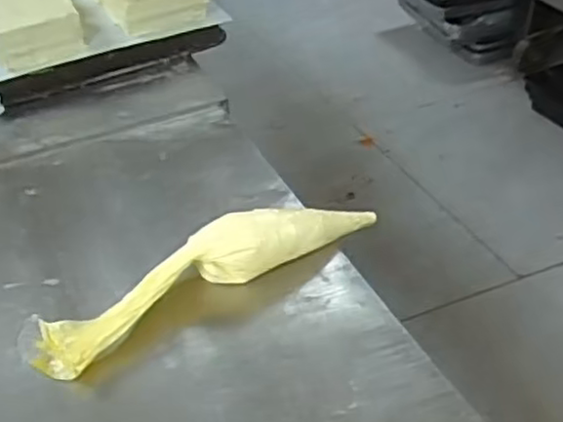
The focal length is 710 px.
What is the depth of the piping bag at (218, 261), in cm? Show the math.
Endpoints: (44, 375), (359, 211)
Physical span: about 34.6 cm
Span in pixels = sqrt((359 - 44)^2 + (375 - 211)^2) = 355 px
Distance = focal length * physical span / span in pixels = 710 * 34.6 / 355 = 69.2 cm
